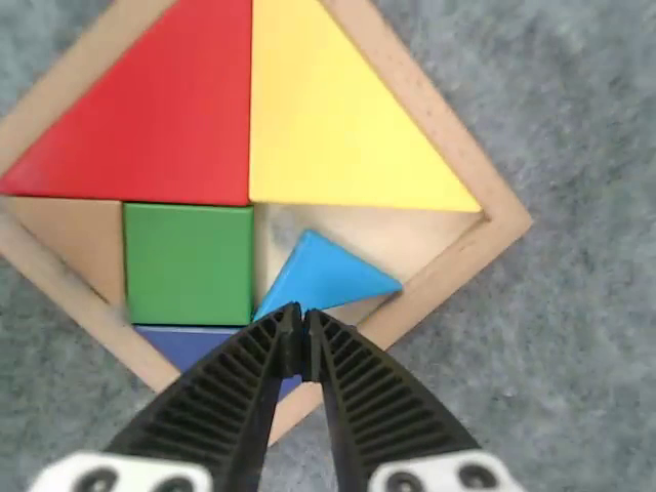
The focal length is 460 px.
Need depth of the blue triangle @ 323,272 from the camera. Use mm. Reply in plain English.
From the lens, the blue triangle @ 323,272 is about 143 millimetres away.
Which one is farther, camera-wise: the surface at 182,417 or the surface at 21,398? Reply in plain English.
Seen from the camera, of the surface at 182,417 and the surface at 21,398 the further one is the surface at 21,398.
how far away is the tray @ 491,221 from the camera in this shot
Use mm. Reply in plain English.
The tray @ 491,221 is at a depth of 142 millimetres.
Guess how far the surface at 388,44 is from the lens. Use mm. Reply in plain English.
Relative to the camera, the surface at 388,44 sits at a depth of 128 millimetres.
